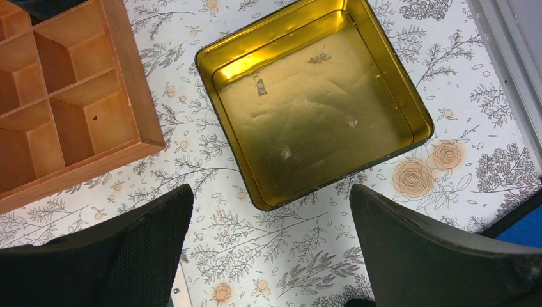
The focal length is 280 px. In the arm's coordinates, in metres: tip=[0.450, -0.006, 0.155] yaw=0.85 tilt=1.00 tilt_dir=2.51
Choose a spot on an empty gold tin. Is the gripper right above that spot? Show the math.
Empty gold tin: pixel (390, 77)
Spot straight below the gripper: (293, 190)
Error right in the picture ≈ 0.099 m
Error up in the picture ≈ 0.111 m
Picture right, in the arm's axes = (cos(yaw), sin(yaw)) = (cos(0.85), sin(0.85)) = (0.660, 0.751)
Picture up, in the arm's axes = (-sin(yaw), cos(yaw)) = (-0.751, 0.660)
Move = error right · picture right + error up · picture up = 0.099 · (0.660, 0.751) + 0.111 · (-0.751, 0.660) = (-0.018, 0.148) m
Goal = tip + move = (0.450, -0.006) + (-0.018, 0.148) = (0.432, 0.142) m
Distance to move = √((-0.018)² + 0.148²) = 0.149 m
Lined up (within 0.02 m)? 0.149 ≥ 0.02, so no
